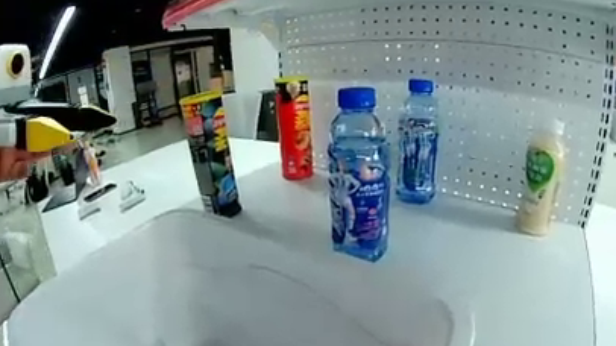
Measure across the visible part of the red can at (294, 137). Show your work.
Real size ≈ 20.6 cm
Endpoints: (291, 77), (297, 179)
Apparent size = √((297 − 291)² + (179 − 77)²) = 102 px
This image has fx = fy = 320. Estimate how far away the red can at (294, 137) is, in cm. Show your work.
Distance = focal length × real size / apparent size = 320 × 20.6 / 102 = 64.6 cm
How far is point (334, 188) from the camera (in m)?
0.356
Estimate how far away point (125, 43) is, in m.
4.938
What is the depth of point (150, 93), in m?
5.915
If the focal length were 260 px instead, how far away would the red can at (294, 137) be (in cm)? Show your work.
Distance = focal length × real size / apparent size = 260 × 20.6 / 102 = 52.5 cm
